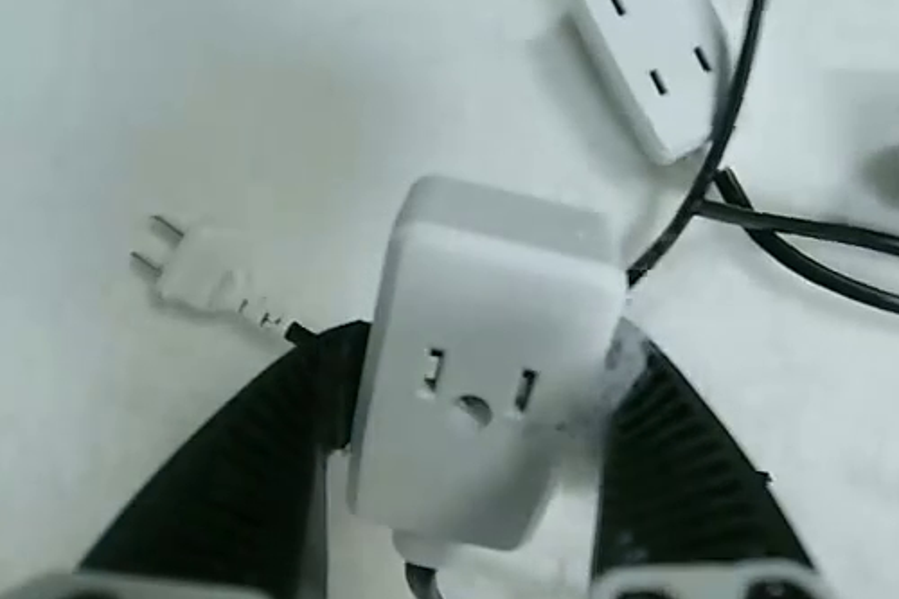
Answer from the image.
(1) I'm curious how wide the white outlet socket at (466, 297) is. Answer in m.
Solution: 0.035m
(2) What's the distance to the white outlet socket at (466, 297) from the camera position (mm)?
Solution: 109mm
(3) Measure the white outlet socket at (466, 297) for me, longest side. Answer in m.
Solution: 0.054m
